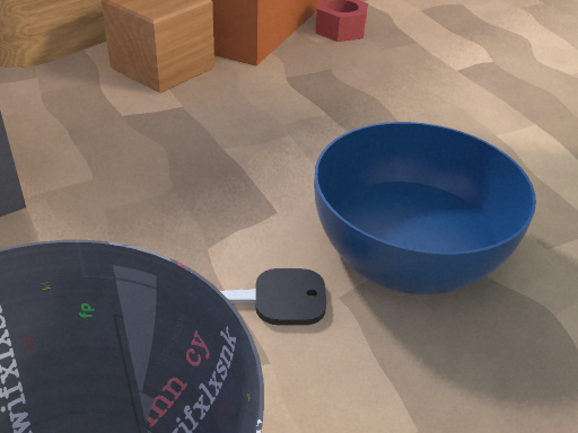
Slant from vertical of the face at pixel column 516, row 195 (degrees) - 10°
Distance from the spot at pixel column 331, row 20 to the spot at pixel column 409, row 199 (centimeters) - 17.8 centimetres
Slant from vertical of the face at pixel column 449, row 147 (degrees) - 8°
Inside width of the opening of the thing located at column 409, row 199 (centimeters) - 8.5 centimetres
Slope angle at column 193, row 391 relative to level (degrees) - 63°
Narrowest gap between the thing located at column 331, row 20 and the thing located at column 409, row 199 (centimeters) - 15.1 centimetres
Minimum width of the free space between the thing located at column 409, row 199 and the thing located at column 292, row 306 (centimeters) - 1.1 centimetres
